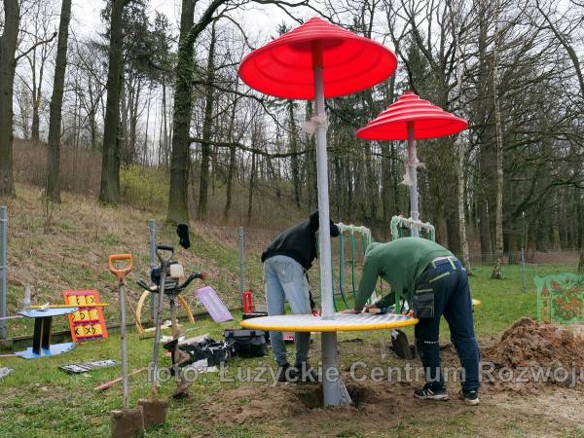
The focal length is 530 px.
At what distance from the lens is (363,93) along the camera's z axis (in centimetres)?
2358

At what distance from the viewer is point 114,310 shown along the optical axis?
30.8 feet

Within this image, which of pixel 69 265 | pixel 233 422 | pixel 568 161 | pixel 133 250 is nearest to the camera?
pixel 233 422

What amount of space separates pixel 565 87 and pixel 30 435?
65.7ft

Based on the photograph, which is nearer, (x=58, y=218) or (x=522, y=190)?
(x=58, y=218)

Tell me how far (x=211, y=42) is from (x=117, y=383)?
1976cm

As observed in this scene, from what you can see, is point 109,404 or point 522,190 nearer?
point 109,404

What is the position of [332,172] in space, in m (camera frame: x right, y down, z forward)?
(2.19, -2.51, 28.73)

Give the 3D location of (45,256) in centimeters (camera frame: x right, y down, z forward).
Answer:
(-487, 74, 1030)

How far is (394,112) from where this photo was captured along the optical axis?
21.2 ft

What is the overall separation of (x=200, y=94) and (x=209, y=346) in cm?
1257

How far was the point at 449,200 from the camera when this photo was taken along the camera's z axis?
22.7 meters

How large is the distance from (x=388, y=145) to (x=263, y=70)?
23.2 metres

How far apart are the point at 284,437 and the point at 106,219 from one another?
11.7 metres

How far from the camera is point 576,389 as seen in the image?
471cm

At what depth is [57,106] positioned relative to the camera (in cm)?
1521

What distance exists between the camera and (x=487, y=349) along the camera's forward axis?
5913mm

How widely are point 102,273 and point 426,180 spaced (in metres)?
14.9

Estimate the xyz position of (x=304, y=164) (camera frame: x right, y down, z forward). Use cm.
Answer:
(55, -249, 2390)

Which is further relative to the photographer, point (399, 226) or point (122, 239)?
point (122, 239)

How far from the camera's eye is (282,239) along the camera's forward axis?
5.18 m

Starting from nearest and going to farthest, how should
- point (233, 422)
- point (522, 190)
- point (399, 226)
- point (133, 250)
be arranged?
point (233, 422) < point (399, 226) < point (133, 250) < point (522, 190)

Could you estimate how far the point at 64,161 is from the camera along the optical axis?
2168 centimetres
